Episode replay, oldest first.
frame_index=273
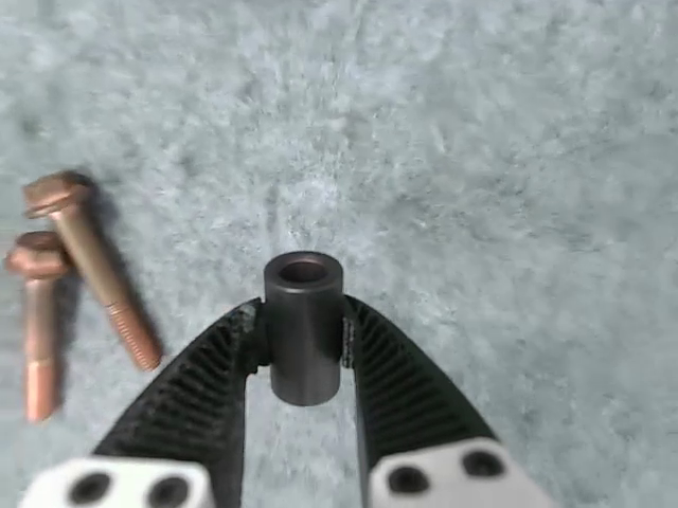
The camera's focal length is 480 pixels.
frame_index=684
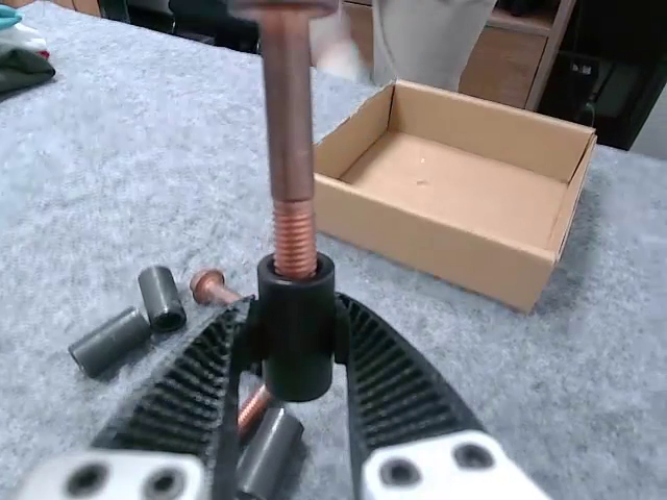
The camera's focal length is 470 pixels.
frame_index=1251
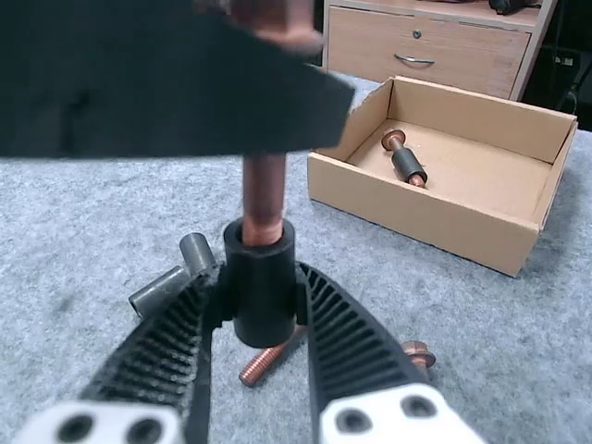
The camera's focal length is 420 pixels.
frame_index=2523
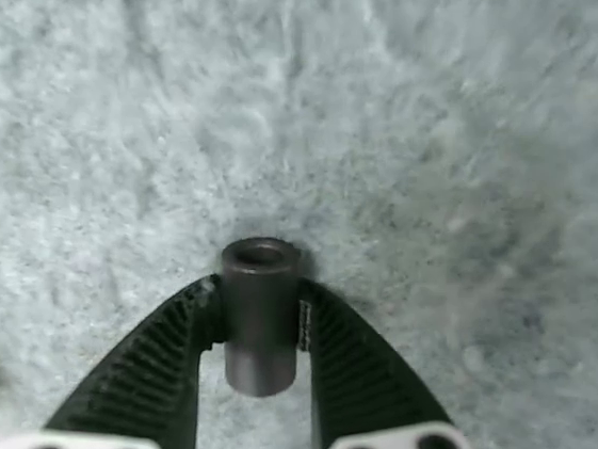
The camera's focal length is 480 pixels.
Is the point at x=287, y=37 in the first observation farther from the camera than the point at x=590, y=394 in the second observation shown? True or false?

False

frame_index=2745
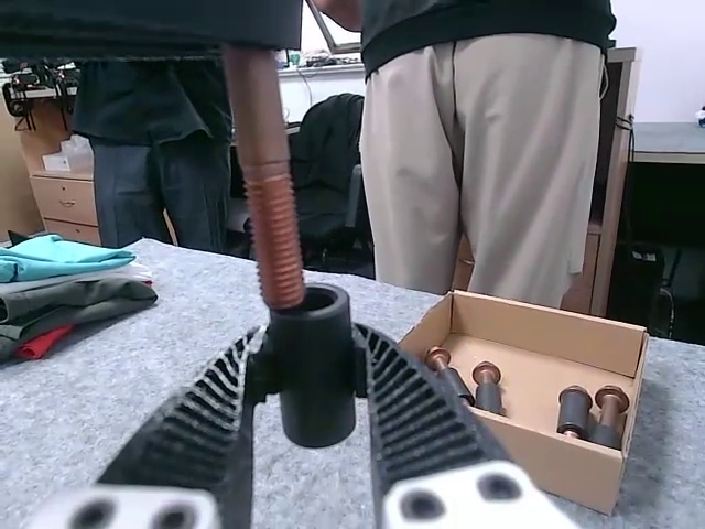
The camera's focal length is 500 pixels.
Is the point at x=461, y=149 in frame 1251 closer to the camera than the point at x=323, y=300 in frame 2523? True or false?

False

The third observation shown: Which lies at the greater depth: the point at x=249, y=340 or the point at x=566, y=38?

point at x=566, y=38

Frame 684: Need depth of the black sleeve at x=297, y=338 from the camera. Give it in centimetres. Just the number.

11.8

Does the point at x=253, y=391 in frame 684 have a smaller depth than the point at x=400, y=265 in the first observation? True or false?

False

